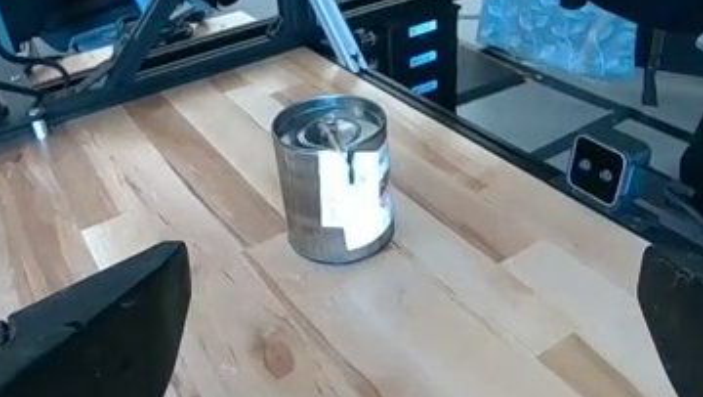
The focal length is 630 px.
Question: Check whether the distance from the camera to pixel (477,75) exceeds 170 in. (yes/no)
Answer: No.

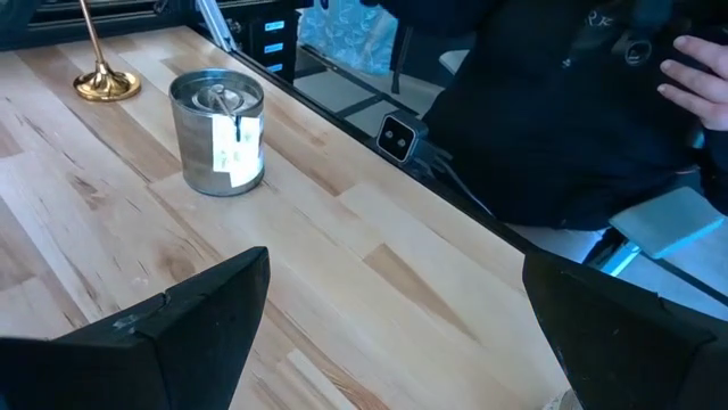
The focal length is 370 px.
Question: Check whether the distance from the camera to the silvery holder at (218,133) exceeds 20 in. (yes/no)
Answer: No.

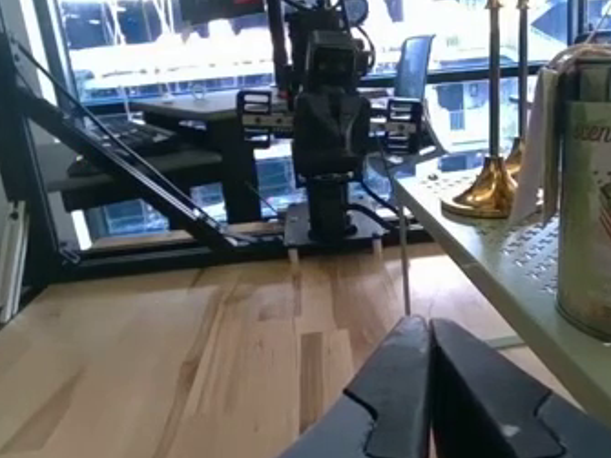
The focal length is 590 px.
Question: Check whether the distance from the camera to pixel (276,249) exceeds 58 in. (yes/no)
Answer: No.

